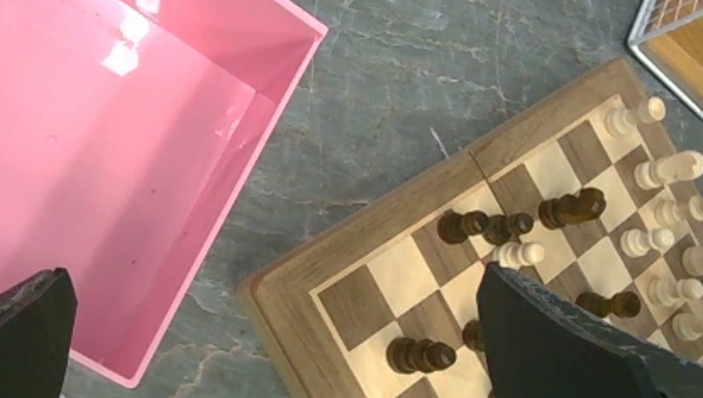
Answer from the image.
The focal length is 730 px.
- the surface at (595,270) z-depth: 420 mm.
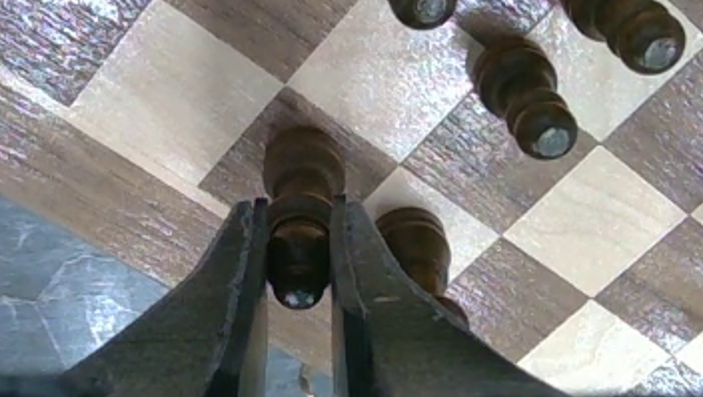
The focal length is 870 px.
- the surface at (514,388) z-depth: 75 mm.
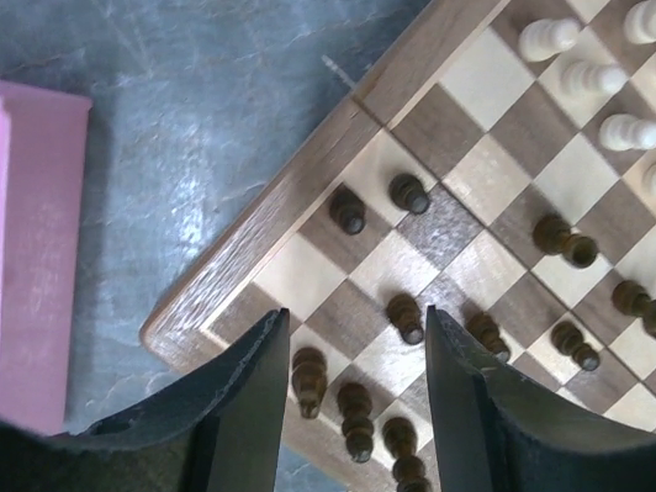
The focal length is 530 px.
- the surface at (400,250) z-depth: 236 mm.
